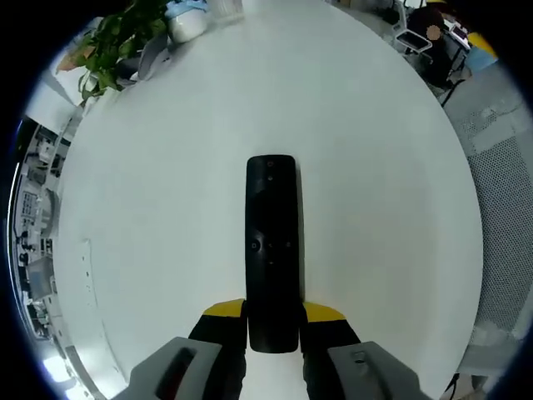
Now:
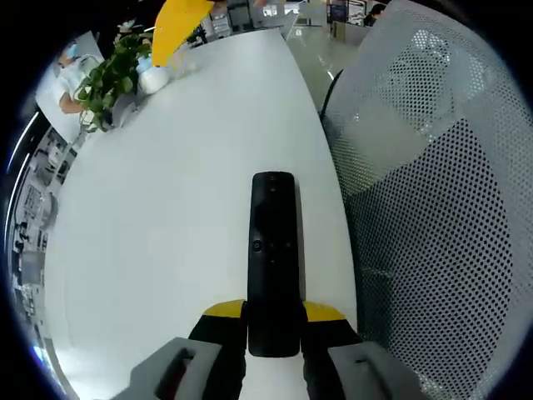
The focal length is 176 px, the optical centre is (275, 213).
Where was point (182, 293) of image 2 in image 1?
[405, 280]
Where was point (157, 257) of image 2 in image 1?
[367, 250]
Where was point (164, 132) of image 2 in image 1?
[270, 73]
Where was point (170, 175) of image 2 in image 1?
[338, 133]
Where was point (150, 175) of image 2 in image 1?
[289, 127]
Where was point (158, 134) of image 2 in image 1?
[257, 74]
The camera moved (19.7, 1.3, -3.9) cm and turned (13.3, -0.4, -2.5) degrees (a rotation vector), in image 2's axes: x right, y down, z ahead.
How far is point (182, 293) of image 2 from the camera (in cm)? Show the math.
In image 1: (405, 280)
Lens distortion: too large to triangulate
Depth by eye ≈ 13.6 cm
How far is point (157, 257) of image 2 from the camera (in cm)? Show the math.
In image 1: (367, 250)
Lens distortion: too large to triangulate
Depth by eye ≈ 15.3 cm
